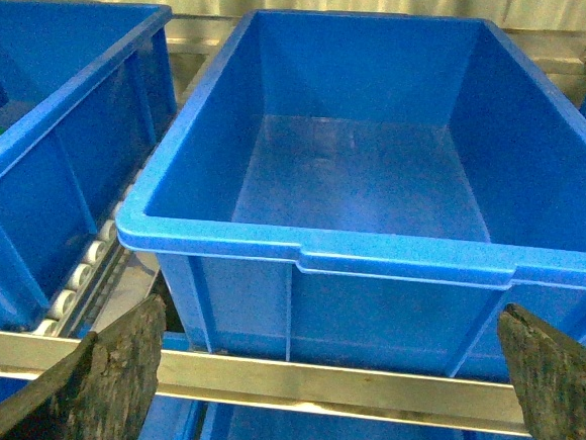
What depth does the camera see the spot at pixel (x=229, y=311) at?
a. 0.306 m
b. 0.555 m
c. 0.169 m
a. 0.306 m
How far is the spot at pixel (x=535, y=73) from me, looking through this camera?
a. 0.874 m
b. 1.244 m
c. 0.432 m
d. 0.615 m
c. 0.432 m
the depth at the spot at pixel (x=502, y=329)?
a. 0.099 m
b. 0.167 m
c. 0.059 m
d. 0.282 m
a. 0.099 m
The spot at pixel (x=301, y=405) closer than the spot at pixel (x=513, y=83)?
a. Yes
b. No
a. Yes
